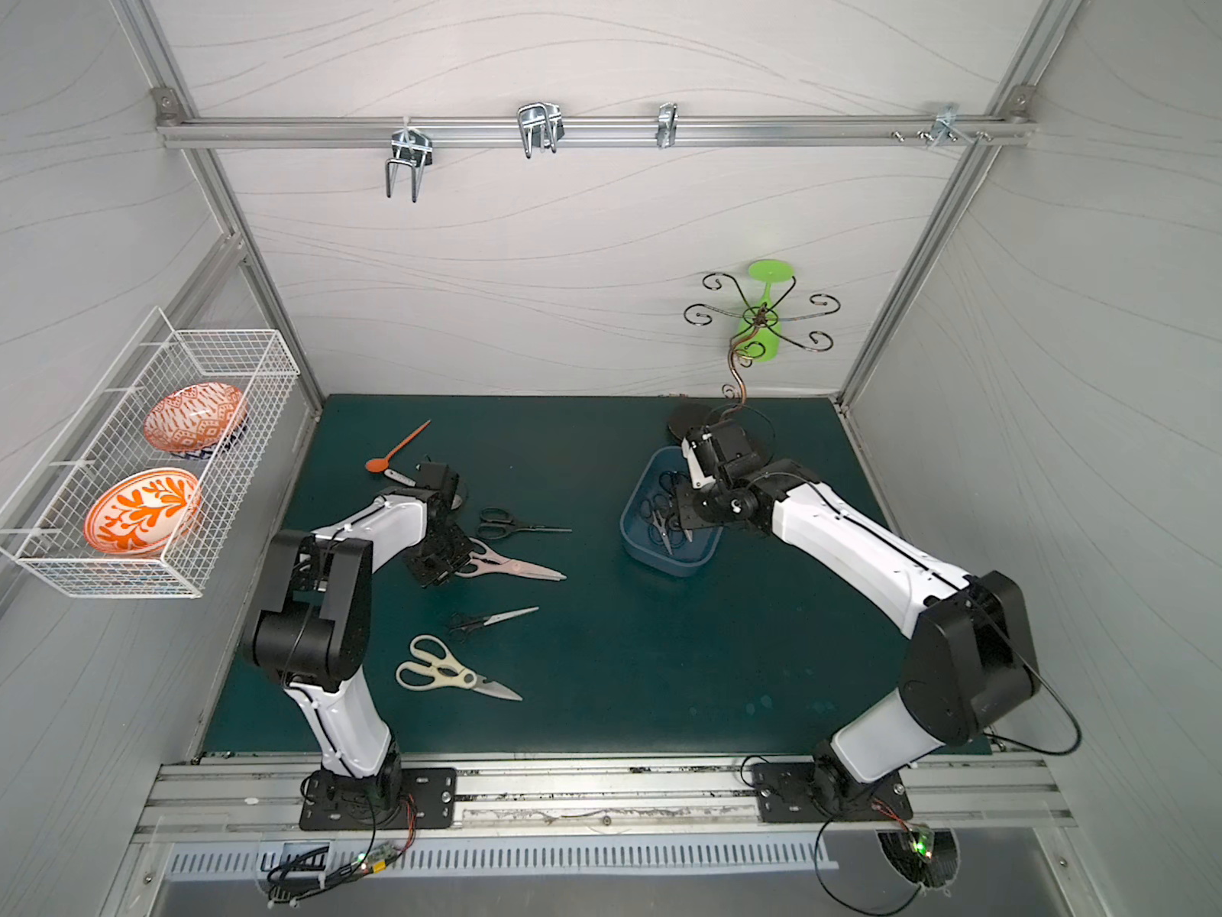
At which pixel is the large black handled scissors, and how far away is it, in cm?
(496, 524), 103.0 cm
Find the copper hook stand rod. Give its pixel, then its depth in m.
(752, 339), 0.953 m
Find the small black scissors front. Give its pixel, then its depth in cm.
(460, 626), 90.5 cm
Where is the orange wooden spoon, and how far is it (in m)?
(382, 464), 1.117 m
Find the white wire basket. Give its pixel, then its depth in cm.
(145, 492), 64.7 cm
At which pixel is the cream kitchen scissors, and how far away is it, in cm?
(436, 665), 86.1 cm
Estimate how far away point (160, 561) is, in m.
0.54
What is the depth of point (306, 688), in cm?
52.2
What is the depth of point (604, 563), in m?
0.99
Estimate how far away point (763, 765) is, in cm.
75.8
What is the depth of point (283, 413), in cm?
77.4
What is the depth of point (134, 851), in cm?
72.3
